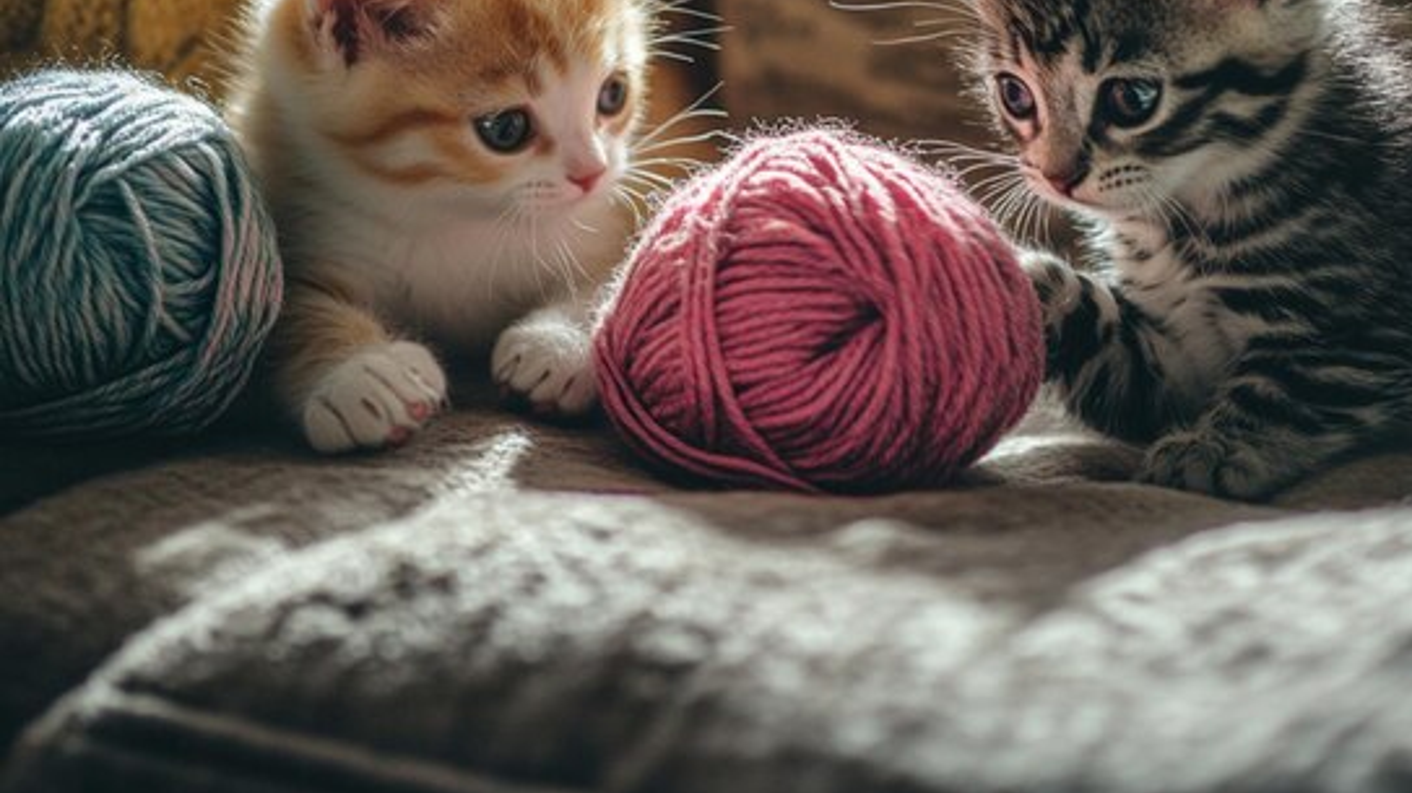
the orange and white kitten at (451, 131) depth (from camera) (cm): 60.8
the pink ball of yarn at (820, 323) z-depth (cm): 54.9
point (289, 55) camera distance (cm): 61.5
the orange and white kitten at (451, 131) / the pink ball of yarn at (820, 323) distance (cm): 10.7
